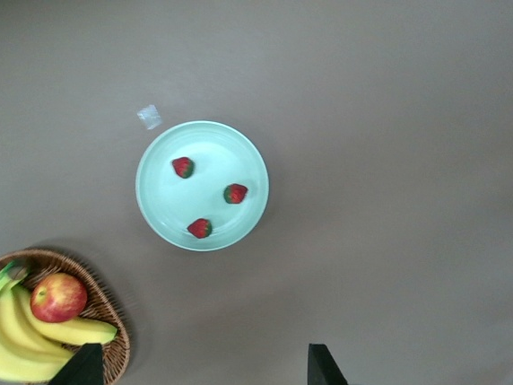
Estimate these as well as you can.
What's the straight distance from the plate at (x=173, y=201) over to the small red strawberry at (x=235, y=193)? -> 9.9 centimeters
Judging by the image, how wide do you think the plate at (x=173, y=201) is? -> 20.1 centimeters
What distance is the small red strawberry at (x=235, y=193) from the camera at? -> 52.5 centimeters
